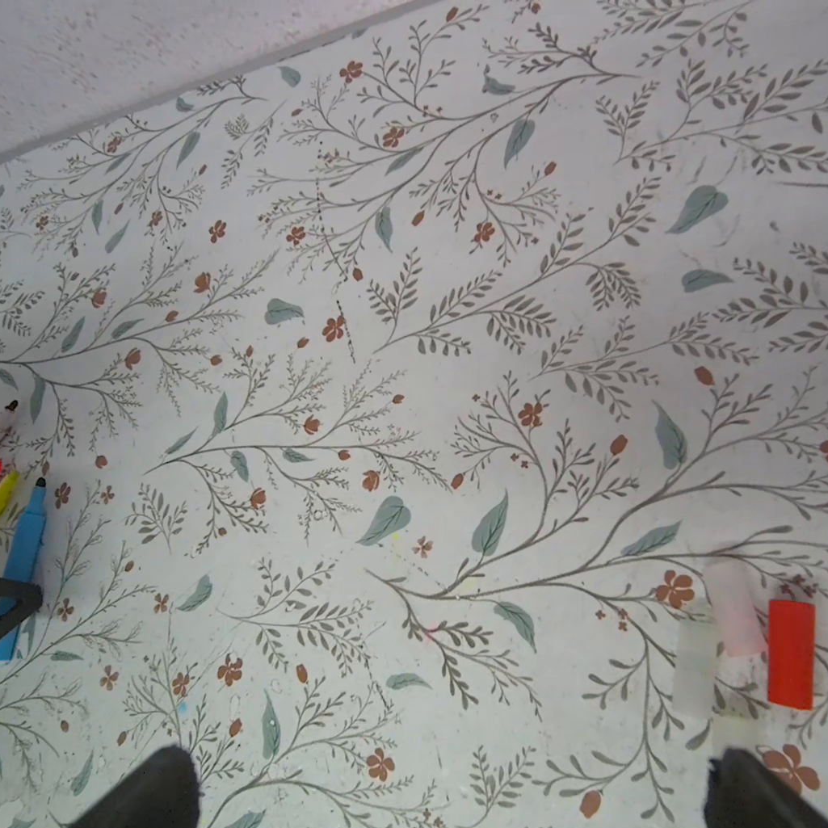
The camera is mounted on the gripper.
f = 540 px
Operator: How far do I need to slide sideways to line up with the red pen cap at (792, 617)?
1) 13.5 cm left
2) 13.5 cm right
Robot: 2
Operator: How far away along the pointing direction is the red pen cap at (792, 617) from the gripper fingertips?
1) 25.7 cm
2) 16.4 cm
3) 10.4 cm
Robot: 3
